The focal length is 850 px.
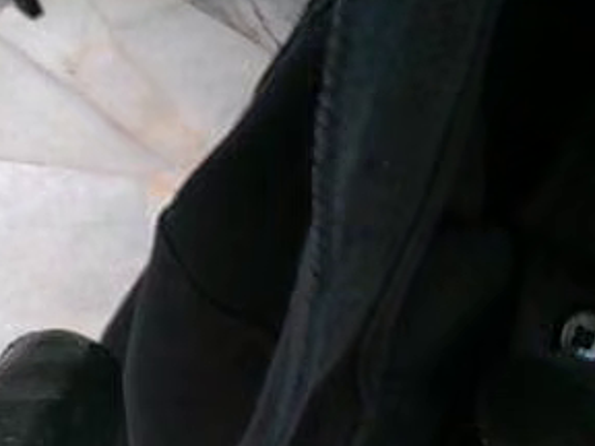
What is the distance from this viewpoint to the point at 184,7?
1155 millimetres

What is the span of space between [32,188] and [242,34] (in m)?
0.378

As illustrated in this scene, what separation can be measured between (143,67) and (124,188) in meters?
0.198

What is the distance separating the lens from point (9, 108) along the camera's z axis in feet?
3.242

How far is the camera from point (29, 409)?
0.234 ft

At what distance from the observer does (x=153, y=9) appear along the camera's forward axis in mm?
1140

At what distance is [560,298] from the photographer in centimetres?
11.8

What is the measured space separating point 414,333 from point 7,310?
78.8 cm

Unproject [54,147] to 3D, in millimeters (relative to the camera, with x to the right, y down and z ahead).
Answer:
(-282, -86, 970)

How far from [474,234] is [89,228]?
0.838m

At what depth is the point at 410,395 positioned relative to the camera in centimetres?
11.6

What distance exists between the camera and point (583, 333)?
0.384 ft

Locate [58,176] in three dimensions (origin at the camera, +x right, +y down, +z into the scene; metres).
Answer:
(-0.271, -0.052, 0.946)

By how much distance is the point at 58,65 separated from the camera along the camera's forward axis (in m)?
1.047

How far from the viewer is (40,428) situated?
69mm

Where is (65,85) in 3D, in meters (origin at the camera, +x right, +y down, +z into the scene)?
(-0.284, -0.166, 1.028)
